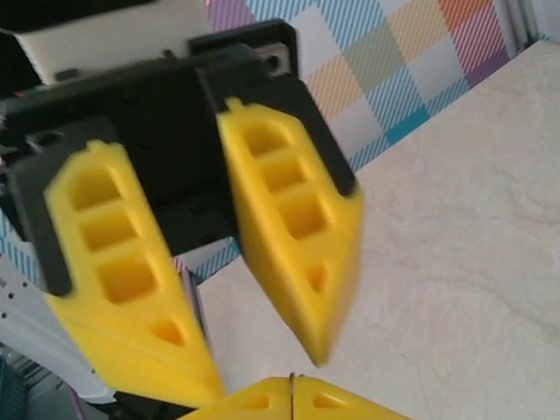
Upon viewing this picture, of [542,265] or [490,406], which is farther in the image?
[542,265]

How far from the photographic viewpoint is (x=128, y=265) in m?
0.10

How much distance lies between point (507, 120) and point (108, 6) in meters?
0.68

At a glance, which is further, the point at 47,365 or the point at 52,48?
the point at 47,365

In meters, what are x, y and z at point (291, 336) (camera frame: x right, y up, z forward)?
(0.015, -0.170, 0.624)

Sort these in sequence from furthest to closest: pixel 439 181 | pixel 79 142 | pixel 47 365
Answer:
pixel 439 181, pixel 47 365, pixel 79 142

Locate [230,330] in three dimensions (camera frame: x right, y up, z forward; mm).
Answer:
(-74, -181, 697)

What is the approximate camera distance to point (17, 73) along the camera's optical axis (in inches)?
8.16

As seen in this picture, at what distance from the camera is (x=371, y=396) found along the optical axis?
503mm

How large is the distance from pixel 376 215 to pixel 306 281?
0.61m

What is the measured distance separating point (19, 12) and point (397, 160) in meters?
0.69

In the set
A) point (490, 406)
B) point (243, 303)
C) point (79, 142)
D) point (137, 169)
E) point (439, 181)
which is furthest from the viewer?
point (243, 303)

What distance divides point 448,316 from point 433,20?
504 mm

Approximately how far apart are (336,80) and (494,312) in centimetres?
45.0

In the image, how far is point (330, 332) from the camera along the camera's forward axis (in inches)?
3.98

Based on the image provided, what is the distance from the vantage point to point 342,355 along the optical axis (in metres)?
0.56

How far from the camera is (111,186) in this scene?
11.6 cm

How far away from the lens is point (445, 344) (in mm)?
499

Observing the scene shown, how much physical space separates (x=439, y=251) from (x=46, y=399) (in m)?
0.72

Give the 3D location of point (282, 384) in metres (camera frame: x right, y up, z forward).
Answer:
(0.001, -0.032, 0.085)

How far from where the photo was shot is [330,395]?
8.1 centimetres

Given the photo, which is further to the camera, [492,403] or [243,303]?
[243,303]

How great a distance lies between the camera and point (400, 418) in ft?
0.23
